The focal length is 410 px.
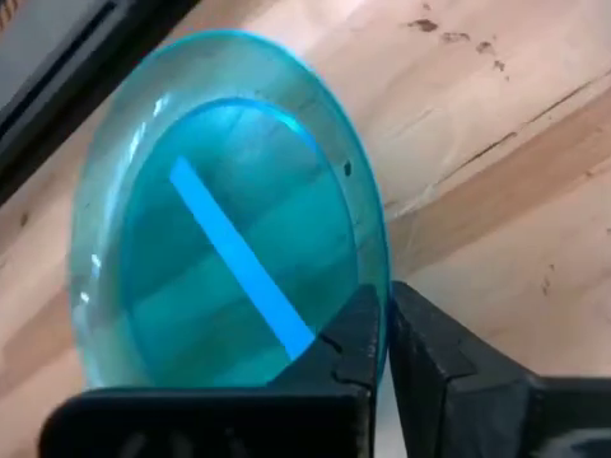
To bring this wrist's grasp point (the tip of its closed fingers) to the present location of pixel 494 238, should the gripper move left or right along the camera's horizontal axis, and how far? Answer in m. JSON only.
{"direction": "right", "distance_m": 0.035}

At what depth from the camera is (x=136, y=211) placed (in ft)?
0.594

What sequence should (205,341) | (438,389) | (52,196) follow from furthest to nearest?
(52,196), (205,341), (438,389)

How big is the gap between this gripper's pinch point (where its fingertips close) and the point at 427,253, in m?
0.027

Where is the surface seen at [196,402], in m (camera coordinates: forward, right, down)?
(0.036, -0.009, 0.015)

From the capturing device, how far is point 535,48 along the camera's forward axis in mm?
113

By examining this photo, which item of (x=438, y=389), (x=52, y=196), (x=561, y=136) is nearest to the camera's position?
(x=438, y=389)

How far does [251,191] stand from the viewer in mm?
149

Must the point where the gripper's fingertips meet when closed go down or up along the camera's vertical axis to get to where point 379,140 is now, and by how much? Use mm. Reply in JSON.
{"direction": "up", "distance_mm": 48}

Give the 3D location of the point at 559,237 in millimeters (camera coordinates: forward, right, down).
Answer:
(107, 70, 2)

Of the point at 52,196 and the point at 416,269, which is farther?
the point at 52,196

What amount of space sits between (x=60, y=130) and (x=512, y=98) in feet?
0.691

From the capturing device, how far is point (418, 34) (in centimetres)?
13.2

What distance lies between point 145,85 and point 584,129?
0.544 feet

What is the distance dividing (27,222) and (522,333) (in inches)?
9.82

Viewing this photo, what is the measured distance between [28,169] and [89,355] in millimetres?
112

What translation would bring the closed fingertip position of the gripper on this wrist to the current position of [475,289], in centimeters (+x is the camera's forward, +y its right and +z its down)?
(1.0, 3.0, -0.1)

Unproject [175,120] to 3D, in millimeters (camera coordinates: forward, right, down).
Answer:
(172, -52, -44)

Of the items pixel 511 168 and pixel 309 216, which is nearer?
pixel 511 168

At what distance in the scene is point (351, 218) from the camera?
13.0 centimetres

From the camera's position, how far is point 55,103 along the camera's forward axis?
0.659ft

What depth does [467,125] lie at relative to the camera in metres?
0.122

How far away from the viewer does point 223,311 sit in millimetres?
155

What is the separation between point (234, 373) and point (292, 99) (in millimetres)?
99

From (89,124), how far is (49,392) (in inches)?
5.36

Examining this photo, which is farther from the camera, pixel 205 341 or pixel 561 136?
pixel 205 341

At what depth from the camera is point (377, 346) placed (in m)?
0.071
